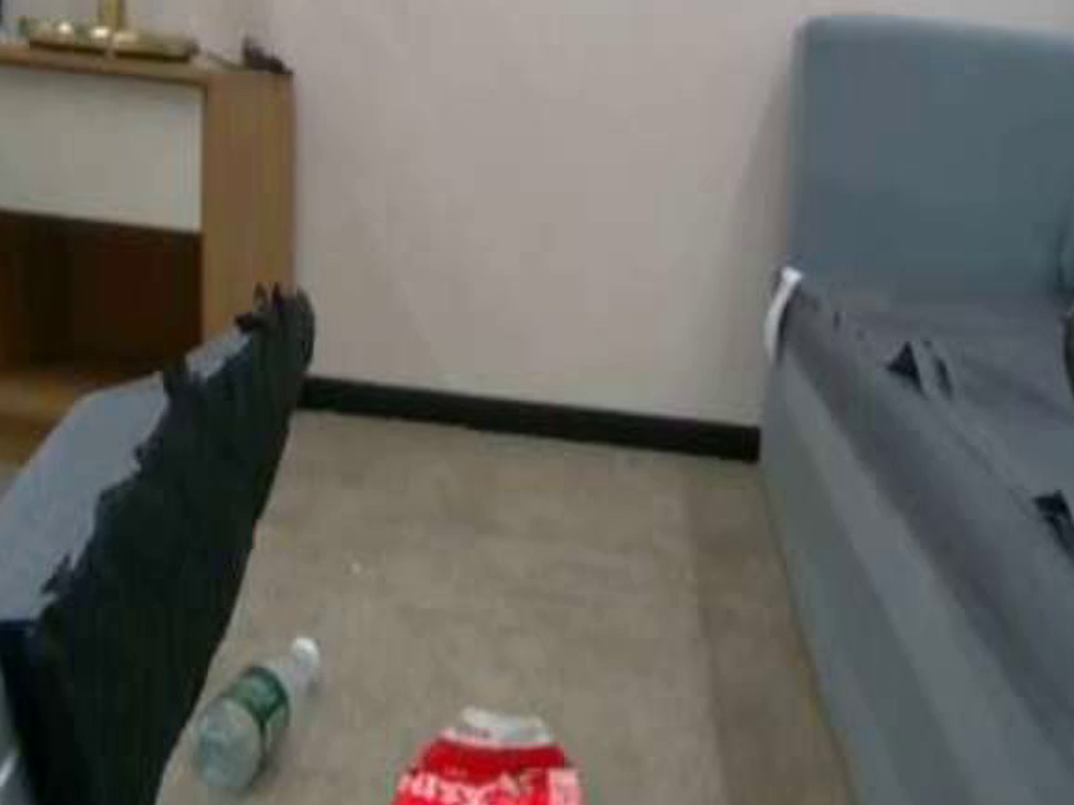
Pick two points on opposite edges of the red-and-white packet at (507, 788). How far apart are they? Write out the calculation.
Physical size ≈ 15.8 cm
Endpoints: (401, 775), (581, 797)
Size in the image = √((581 − 401)² + (797 − 775)²) = 181 px
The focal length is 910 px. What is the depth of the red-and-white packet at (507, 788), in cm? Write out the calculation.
Depth = focal length × physical size / size in the image = 910 × 15.8 / 181 = 79.4 cm
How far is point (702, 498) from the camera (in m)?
1.446
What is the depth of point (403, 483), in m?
1.369
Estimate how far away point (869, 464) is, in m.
0.768
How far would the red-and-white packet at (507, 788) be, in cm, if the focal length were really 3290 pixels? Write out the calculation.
Depth = focal length × physical size / size in the image = 3290 × 15.8 / 181 = 287.2 cm
